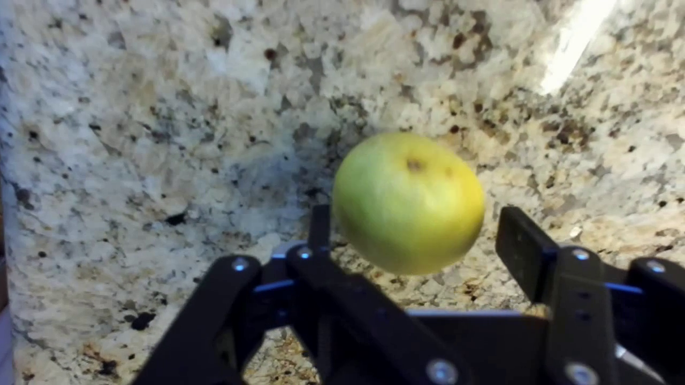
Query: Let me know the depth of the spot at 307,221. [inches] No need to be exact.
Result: About 8 in
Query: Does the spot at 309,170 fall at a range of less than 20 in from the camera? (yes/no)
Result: Yes
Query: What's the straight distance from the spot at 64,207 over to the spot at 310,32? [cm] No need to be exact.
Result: About 14 cm
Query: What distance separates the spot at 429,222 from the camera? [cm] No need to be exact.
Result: About 14 cm
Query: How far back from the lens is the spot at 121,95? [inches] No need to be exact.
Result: About 7 in
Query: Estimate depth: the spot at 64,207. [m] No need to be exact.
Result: About 0.19 m
